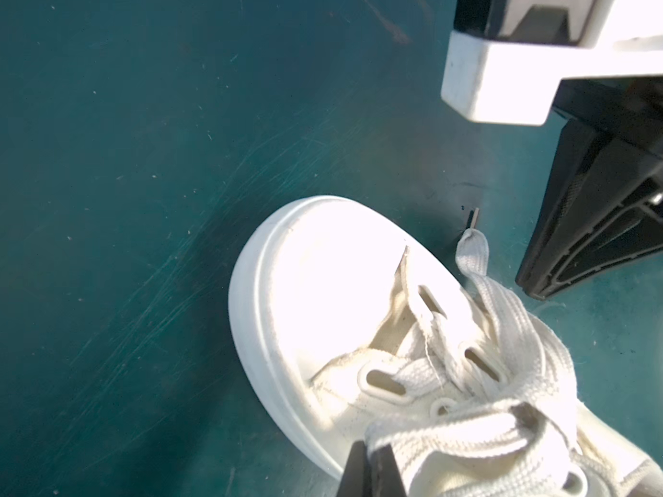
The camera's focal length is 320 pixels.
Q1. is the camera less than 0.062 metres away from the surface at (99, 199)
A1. No

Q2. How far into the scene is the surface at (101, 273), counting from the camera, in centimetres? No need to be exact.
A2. 15 centimetres

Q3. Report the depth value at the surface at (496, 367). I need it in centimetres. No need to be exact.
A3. 12 centimetres

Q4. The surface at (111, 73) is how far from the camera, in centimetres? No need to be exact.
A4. 17 centimetres

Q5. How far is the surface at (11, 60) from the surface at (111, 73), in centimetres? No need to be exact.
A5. 3 centimetres

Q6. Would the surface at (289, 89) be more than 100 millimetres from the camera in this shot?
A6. Yes

